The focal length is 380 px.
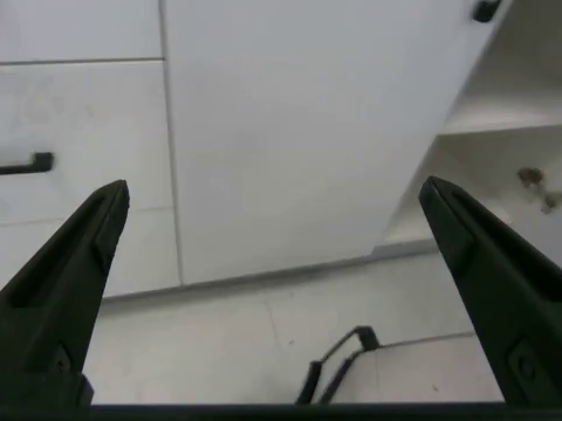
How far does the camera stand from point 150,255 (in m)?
0.602

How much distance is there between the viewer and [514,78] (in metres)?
0.773

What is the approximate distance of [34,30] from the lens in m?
0.329

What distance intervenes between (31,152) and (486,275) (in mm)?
468

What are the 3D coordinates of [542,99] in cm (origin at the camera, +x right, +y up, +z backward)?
(47.1, 20.0, -72.9)

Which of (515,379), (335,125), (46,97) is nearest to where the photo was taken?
(515,379)

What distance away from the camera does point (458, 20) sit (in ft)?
1.505

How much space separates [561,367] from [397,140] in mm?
531

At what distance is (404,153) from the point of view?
60.4 centimetres

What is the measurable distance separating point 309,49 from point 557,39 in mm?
636

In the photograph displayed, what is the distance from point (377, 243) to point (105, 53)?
0.595 m

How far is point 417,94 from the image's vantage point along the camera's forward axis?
20.55 inches

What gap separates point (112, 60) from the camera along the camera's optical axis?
36.7cm

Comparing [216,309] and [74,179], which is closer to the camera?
[74,179]

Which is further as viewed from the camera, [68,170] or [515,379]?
[68,170]

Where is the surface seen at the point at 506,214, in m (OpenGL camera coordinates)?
(0.511, -0.010, -0.910)

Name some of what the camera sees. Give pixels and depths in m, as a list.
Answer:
- drawers (16, 164): 0.419 m

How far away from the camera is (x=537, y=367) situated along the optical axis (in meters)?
0.082
